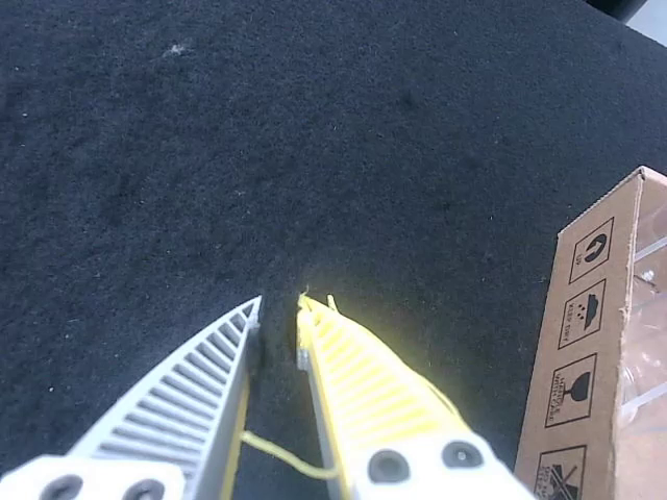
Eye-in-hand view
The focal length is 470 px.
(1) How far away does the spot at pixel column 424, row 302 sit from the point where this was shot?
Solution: 195 mm.
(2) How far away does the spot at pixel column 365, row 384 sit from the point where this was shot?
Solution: 102 mm.
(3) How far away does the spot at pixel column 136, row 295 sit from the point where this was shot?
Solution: 172 mm.
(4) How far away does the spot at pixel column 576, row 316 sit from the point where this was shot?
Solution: 175 mm.
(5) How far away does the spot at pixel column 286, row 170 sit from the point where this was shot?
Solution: 213 mm.
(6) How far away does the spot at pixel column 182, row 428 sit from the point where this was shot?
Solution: 90 mm.
